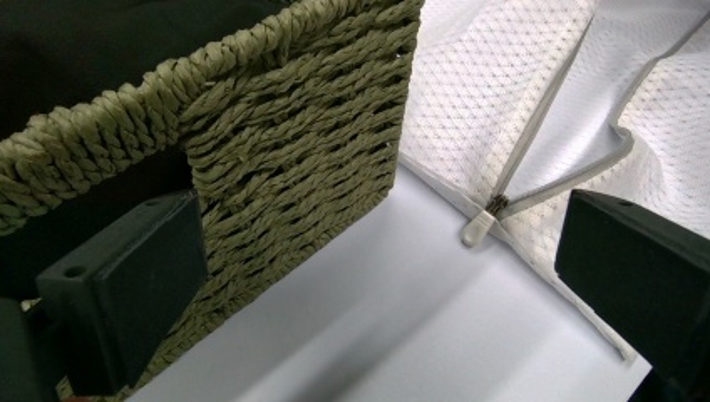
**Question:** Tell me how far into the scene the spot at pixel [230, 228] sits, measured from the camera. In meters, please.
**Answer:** 0.129

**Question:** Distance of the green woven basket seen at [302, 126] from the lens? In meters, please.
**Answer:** 0.117

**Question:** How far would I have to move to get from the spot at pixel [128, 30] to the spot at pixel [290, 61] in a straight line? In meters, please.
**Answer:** 0.053

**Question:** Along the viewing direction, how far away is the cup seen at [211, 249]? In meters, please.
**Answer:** Not in view

